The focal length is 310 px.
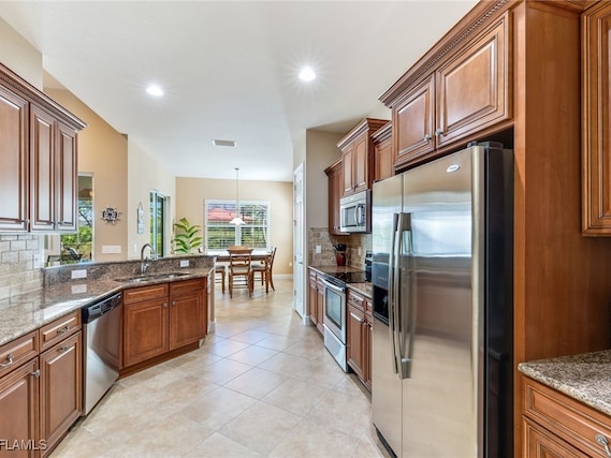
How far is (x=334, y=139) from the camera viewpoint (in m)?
4.76

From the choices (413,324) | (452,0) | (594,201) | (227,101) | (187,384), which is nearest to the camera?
(594,201)

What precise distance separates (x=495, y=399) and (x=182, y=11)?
288cm

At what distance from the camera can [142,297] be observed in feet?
10.0

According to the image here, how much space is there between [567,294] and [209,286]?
3.93m

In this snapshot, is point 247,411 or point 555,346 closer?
point 555,346

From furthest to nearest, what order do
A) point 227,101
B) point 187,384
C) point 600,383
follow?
point 227,101 → point 187,384 → point 600,383

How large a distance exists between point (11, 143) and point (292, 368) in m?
2.87

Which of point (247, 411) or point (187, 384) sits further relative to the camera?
point (187, 384)

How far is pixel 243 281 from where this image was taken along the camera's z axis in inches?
330

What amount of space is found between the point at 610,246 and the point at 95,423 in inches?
130

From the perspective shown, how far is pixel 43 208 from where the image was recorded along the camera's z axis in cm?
234

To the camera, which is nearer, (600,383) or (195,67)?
(600,383)

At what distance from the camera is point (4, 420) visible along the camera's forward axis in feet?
4.99

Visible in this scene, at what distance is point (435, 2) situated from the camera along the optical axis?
196 centimetres

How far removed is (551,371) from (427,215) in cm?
79

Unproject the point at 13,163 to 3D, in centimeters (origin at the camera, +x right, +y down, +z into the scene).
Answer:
(-186, -42, 204)

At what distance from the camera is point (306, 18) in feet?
7.11

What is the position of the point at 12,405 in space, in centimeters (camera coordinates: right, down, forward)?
(-143, 87, 157)

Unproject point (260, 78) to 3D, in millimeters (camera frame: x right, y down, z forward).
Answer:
(-440, -1486, 3062)

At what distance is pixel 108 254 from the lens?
4966 mm

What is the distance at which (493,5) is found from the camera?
1299 millimetres

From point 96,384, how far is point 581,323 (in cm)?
312
